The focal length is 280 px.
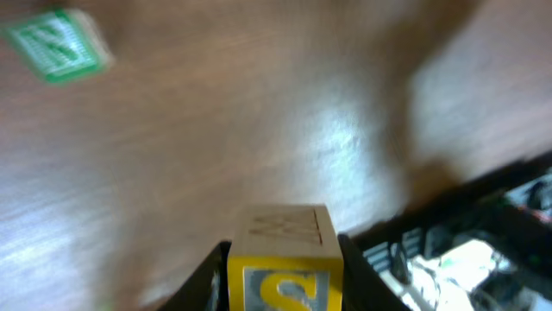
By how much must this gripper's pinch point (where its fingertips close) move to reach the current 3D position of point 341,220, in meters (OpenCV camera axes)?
(0.075, 0.040, 0.225)

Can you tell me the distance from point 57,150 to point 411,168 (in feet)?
1.081

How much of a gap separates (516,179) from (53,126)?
20.03 inches

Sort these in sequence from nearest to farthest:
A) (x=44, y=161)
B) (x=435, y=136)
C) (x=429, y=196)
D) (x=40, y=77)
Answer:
1. (x=40, y=77)
2. (x=44, y=161)
3. (x=435, y=136)
4. (x=429, y=196)

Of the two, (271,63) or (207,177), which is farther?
(207,177)

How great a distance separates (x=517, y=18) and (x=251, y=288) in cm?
34.2

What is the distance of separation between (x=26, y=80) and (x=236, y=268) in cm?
18.5

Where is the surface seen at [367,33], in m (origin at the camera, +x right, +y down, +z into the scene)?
(0.073, -0.098, 0.222)

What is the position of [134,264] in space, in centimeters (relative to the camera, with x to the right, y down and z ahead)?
(-13.2, 10.1, 25.9)

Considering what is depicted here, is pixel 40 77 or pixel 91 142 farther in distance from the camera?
pixel 91 142

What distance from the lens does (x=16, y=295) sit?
9.28 inches

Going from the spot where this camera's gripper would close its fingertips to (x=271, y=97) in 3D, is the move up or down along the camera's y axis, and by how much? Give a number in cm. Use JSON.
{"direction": "up", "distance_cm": 8.0}

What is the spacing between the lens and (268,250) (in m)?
0.073

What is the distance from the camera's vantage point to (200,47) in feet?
0.622

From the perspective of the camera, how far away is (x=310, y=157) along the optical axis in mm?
264

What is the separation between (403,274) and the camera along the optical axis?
0.359 metres

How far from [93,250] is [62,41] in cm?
17.6

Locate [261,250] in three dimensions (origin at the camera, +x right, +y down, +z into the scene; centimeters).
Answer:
(-0.4, 2.5, 7.3)

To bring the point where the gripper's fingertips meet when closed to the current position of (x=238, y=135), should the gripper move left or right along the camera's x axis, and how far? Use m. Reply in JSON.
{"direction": "left", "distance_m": 0.030}

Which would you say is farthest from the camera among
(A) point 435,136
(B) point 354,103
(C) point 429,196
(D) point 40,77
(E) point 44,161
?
(C) point 429,196

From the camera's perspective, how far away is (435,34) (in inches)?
9.54

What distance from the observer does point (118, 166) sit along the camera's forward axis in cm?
21.1

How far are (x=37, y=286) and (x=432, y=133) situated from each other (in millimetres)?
401

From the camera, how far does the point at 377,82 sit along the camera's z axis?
24.7 centimetres

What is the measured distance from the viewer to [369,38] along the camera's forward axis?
22.5 centimetres

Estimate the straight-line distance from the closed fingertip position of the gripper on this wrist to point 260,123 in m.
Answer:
0.149

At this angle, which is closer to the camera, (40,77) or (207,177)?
(40,77)
